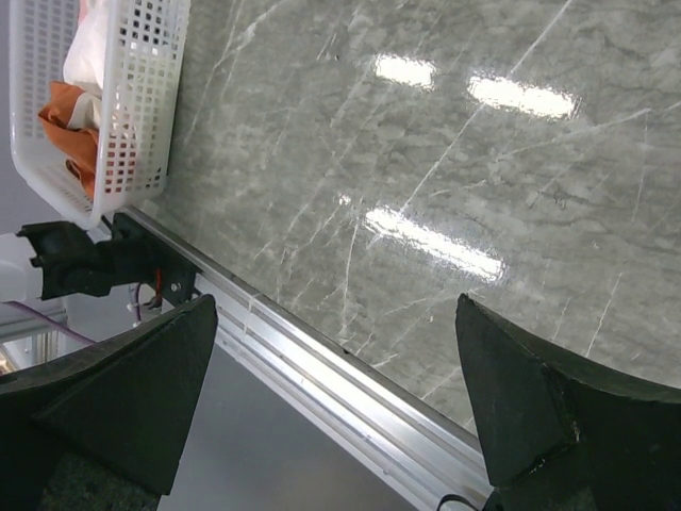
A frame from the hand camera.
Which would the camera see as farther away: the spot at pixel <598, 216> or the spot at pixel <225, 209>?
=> spot at pixel <225, 209>
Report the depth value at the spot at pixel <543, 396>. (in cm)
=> 8.1
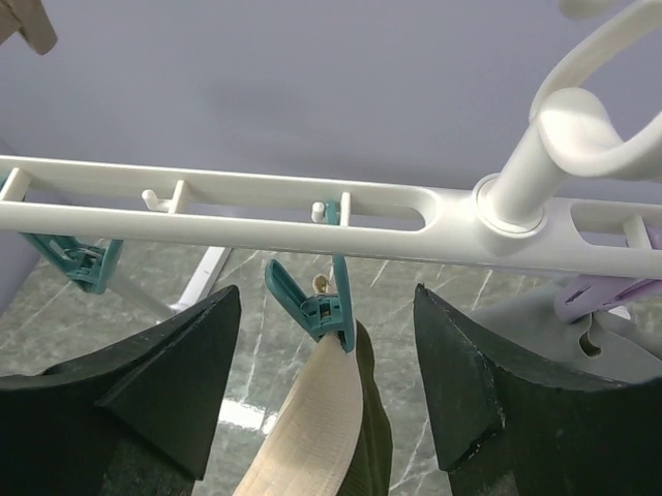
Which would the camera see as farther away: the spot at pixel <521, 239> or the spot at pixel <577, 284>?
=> spot at pixel <577, 284>
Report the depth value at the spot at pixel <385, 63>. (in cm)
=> 36.6
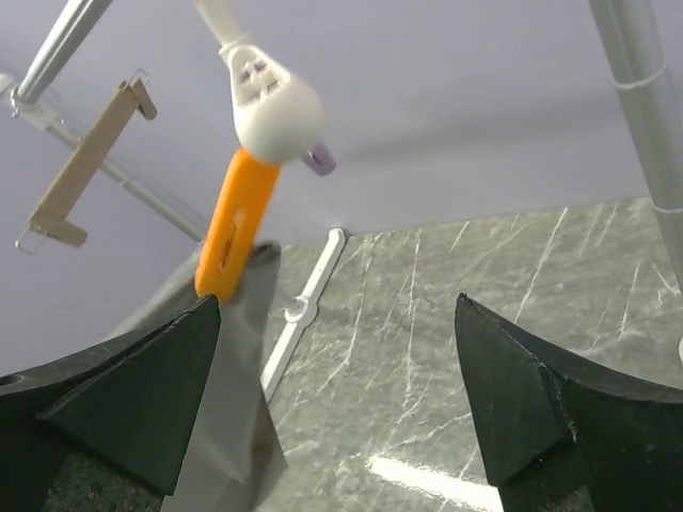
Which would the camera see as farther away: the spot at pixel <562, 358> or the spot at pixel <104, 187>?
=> spot at pixel <104, 187>
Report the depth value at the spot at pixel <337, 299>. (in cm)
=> 77.5
